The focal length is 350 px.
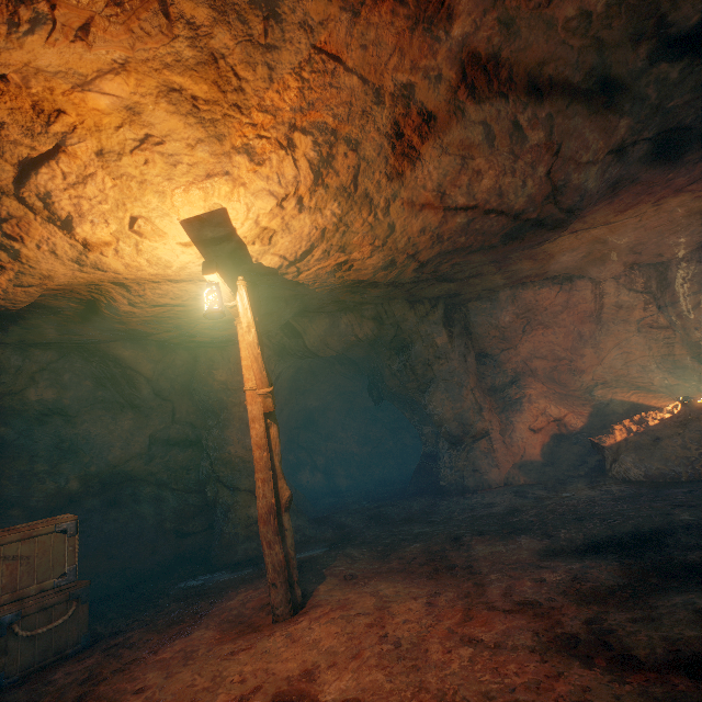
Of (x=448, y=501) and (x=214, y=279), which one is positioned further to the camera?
(x=448, y=501)

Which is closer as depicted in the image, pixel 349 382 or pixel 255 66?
pixel 255 66

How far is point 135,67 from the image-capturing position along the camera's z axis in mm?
2793

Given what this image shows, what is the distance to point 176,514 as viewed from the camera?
8688mm

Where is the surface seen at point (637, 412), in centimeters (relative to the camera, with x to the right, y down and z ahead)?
(780, 168, 954)

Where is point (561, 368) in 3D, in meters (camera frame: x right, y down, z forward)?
(6.77, 0.55, 11.31)

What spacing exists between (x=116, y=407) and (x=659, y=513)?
1066 centimetres

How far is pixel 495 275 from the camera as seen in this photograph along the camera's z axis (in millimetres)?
8828

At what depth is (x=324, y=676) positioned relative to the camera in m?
2.95

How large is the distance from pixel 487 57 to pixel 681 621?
18.0ft

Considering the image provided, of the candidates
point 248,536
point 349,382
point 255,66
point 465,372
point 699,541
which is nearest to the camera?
point 255,66

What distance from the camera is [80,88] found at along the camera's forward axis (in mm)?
2775

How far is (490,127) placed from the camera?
436cm

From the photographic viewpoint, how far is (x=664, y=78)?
13.2ft

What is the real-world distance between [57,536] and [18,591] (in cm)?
65

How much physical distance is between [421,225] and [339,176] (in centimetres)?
159

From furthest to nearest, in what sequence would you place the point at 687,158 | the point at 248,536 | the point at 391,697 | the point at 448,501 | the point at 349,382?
the point at 349,382, the point at 448,501, the point at 248,536, the point at 687,158, the point at 391,697

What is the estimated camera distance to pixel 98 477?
26.5ft

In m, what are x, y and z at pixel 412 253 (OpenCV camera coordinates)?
(1.06, -1.66, 6.01)

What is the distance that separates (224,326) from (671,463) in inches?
366

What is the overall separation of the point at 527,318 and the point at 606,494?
530 centimetres

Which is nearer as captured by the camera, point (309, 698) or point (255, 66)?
point (309, 698)

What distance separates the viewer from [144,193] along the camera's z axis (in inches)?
147
